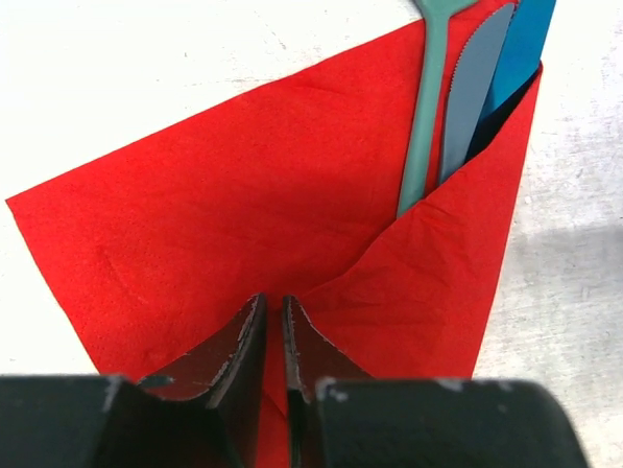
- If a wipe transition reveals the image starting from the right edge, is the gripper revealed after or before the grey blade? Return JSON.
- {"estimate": "after"}
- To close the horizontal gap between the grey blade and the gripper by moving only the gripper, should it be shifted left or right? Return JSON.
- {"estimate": "right"}
